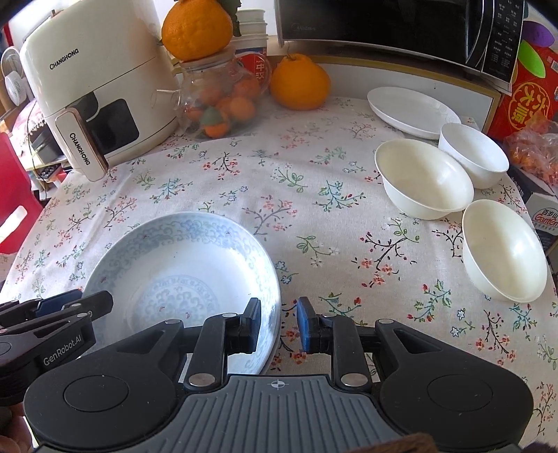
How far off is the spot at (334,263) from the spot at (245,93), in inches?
About 11 in.
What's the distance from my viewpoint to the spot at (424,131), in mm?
Somewhere near 317 mm.
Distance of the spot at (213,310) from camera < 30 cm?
Yes
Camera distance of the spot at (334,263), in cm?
It's 23 cm away.
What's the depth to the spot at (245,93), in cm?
Estimated at 34 cm.
